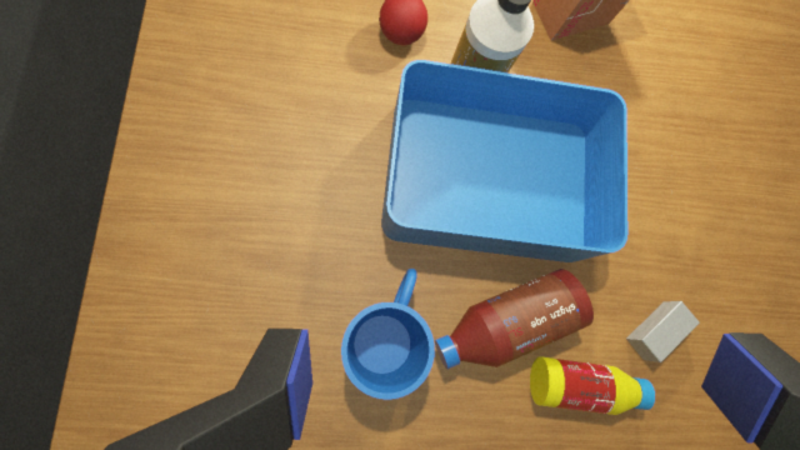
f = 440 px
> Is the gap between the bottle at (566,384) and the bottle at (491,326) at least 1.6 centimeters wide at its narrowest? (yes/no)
no
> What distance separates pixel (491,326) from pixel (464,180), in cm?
17.2
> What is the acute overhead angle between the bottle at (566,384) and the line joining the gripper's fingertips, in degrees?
7
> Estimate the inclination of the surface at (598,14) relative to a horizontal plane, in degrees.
90
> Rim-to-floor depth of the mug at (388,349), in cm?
7.3
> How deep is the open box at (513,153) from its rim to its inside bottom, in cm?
7.7
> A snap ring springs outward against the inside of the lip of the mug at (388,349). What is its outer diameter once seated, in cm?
7.1
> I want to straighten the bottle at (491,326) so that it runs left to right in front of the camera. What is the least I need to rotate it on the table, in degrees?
22
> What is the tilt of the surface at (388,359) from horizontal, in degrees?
0
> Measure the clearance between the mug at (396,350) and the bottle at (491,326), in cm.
1.4
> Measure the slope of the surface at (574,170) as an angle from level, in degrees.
0
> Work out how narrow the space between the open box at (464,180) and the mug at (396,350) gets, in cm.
3.3
